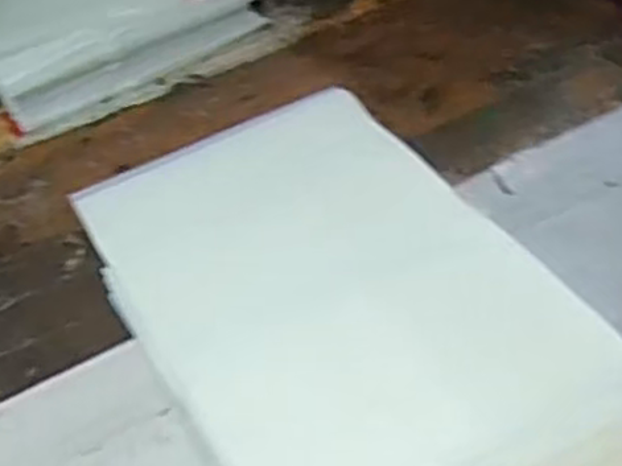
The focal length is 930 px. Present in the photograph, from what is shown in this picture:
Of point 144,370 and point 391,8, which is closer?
point 144,370

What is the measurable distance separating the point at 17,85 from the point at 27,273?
0.702 ft

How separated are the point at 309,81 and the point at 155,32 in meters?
0.161

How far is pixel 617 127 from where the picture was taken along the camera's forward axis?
76.4 cm

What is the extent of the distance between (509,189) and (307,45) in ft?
0.810

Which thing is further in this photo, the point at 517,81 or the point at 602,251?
the point at 517,81

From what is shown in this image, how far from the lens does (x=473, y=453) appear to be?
1.782 feet

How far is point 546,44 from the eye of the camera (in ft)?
2.814

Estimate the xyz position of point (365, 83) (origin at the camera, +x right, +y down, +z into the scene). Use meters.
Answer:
(0.048, -0.133, 0.830)

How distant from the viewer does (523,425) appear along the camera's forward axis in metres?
0.554

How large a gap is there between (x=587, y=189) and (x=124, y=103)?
0.393 meters

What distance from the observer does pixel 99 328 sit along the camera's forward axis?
2.147 feet

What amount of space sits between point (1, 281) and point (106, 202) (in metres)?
0.100

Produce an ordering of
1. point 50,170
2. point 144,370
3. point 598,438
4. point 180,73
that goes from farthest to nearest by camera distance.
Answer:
point 180,73, point 50,170, point 144,370, point 598,438

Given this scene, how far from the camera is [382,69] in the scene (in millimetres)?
844

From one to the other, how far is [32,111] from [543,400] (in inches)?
19.40

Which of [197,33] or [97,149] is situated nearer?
[97,149]

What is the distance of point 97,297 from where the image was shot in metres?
0.673

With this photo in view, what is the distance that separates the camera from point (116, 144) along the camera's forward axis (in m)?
0.784

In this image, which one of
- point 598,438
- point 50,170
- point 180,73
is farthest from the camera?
point 180,73

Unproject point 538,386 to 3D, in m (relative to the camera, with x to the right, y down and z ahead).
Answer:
(0.133, 0.090, 0.572)

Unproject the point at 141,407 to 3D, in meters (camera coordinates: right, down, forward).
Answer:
(-0.109, 0.113, 0.601)

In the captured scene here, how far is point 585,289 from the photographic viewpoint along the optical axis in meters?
0.650
